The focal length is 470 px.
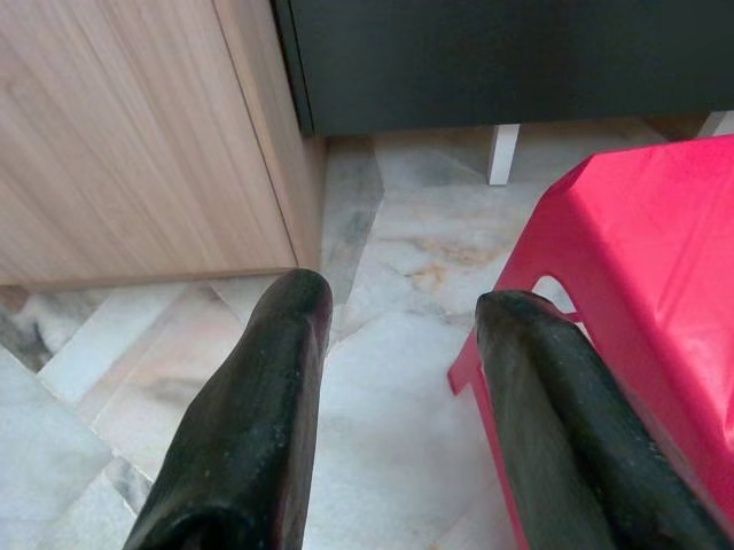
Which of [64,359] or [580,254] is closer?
[580,254]

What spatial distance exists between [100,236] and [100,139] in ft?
0.609

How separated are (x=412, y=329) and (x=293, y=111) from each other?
38.7 cm

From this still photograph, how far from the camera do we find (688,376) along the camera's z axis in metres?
0.242

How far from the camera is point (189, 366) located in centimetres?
74.3

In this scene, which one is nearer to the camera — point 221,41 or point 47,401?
point 221,41

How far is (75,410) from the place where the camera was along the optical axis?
70.6 cm

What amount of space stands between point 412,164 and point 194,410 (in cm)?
98.8

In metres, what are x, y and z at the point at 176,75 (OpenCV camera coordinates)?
(-0.202, -0.206, 0.481)

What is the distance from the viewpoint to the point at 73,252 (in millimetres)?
703

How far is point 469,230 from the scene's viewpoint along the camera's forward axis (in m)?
0.887

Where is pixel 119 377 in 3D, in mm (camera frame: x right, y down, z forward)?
(-401, 169, 736)

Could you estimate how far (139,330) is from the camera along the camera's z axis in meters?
0.787

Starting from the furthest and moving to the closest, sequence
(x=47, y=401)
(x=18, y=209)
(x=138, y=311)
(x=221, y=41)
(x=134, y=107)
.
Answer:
(x=138, y=311) > (x=47, y=401) > (x=18, y=209) > (x=134, y=107) > (x=221, y=41)

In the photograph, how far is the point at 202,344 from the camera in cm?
76.6

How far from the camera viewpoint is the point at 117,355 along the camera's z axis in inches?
29.89

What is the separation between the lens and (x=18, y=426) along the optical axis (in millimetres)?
695

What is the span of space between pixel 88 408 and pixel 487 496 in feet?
1.978

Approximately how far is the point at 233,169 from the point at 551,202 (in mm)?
392

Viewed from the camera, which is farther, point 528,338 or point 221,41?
point 221,41

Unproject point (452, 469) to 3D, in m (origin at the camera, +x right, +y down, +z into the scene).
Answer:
(0.112, 0.268, 0.626)

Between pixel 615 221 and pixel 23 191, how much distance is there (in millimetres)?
688

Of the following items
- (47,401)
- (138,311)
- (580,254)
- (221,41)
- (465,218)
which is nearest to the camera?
(580,254)
